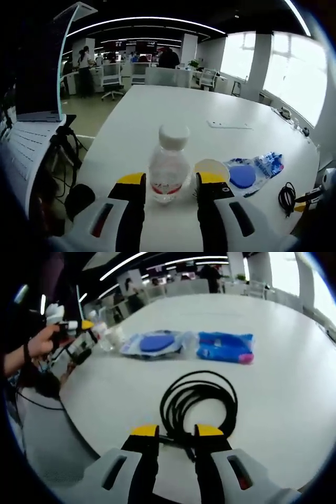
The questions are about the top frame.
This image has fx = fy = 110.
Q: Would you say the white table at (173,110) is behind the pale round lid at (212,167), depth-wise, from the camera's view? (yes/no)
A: Yes
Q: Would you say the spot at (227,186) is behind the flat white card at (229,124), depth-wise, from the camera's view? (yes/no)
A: No
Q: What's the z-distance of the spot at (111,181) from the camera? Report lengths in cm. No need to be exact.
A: About 20 centimeters
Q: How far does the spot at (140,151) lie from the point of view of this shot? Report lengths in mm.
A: About 299 millimeters
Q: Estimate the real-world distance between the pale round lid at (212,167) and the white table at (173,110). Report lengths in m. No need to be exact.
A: About 0.38 meters
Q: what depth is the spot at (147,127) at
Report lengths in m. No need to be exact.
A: About 0.40 meters
